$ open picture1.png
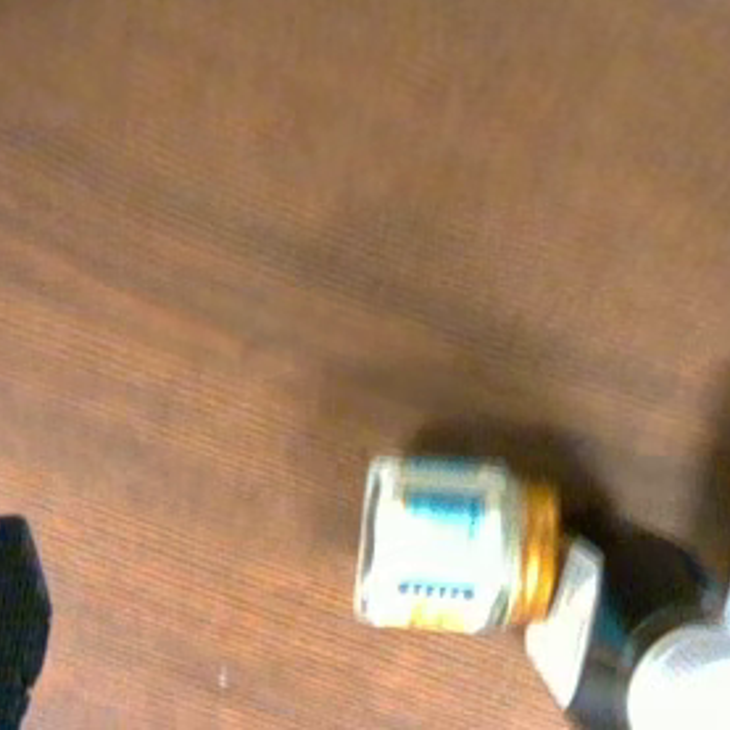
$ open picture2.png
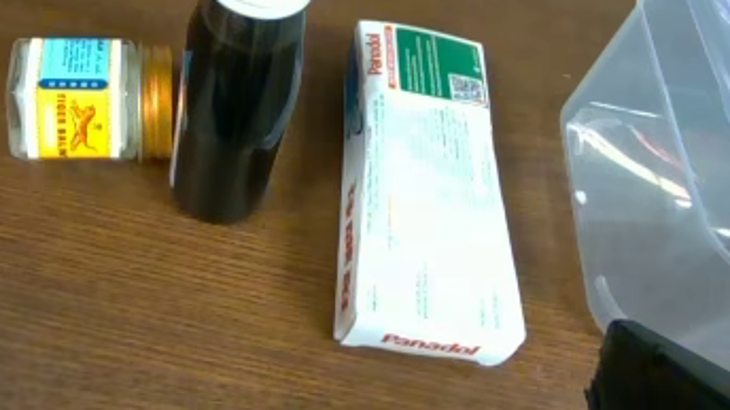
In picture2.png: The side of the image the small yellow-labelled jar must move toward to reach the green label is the right.
